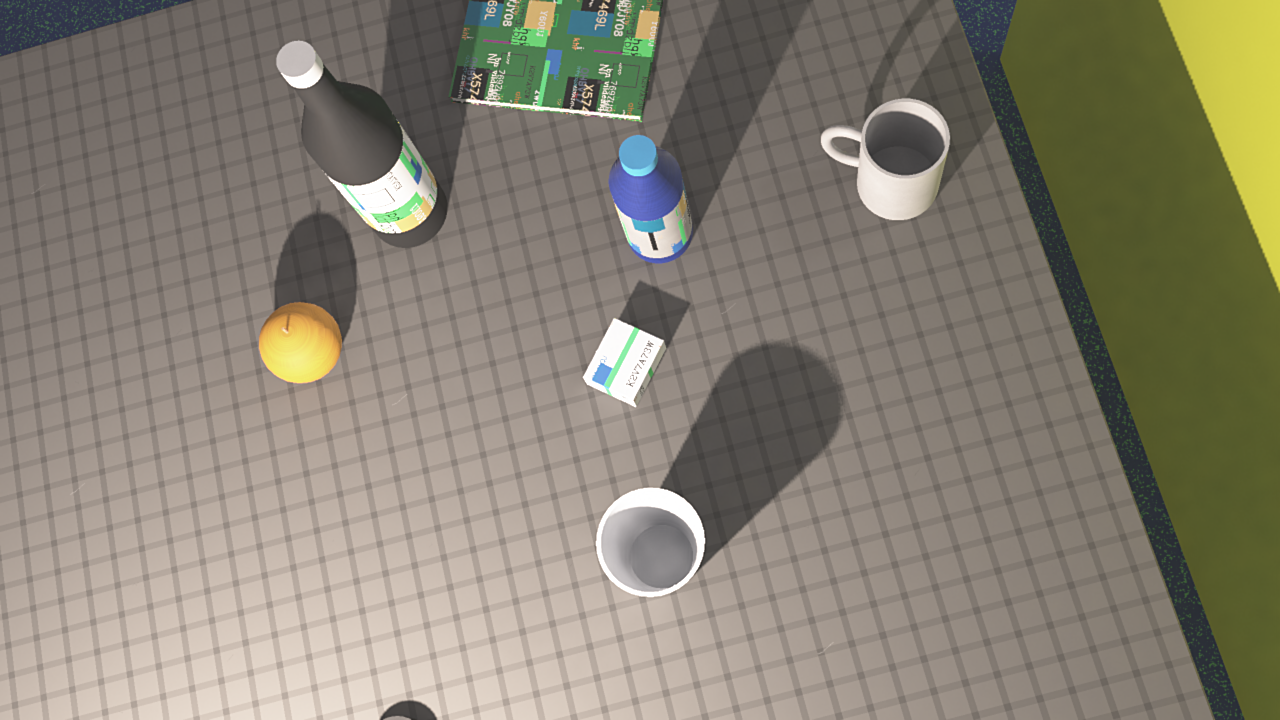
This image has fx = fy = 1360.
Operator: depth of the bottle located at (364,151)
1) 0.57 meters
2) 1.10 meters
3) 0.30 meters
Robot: 2
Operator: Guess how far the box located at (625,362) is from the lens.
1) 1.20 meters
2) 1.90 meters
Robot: 1
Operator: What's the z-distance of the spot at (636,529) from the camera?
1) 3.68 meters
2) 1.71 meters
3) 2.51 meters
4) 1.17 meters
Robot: 4
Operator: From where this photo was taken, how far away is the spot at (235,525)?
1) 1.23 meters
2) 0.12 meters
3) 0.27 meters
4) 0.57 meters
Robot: 1
